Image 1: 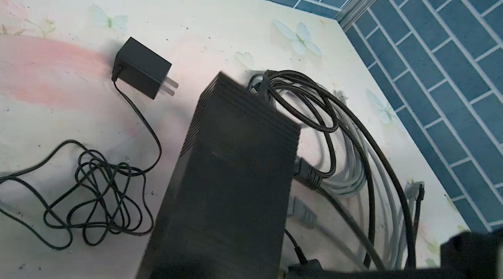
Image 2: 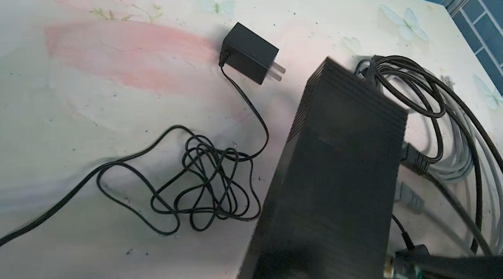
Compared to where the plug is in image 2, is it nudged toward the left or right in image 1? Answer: left
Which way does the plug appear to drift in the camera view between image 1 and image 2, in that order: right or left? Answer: right
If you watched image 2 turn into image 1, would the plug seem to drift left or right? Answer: left
